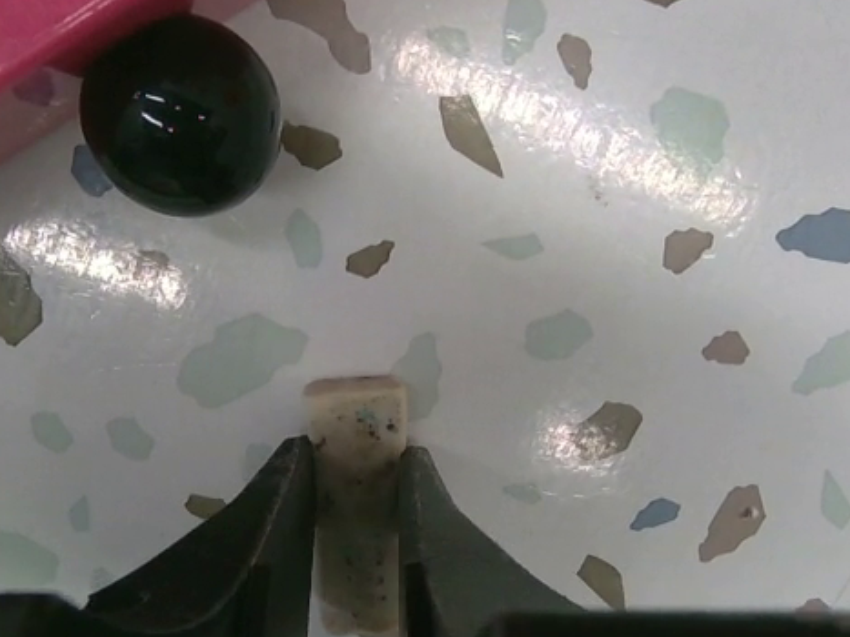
Q: To put a marker next to the black knob on the side nearest the small beige speckled block at (x=357, y=414), should it go on the right or left of the black knob in the photo?
A. left
B. right
A: B
Q: Is the black knob's pixel x-coordinate less than half the image width?
A. yes
B. no
A: A
